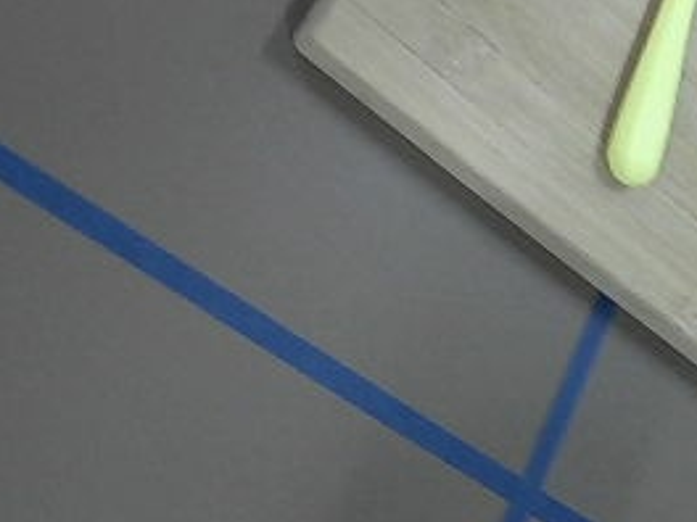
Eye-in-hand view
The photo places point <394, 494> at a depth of 41.0 centimeters.
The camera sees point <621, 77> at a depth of 44.8 centimeters.
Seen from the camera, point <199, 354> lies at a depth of 39.3 centimeters.
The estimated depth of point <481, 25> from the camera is 43.3 centimeters.
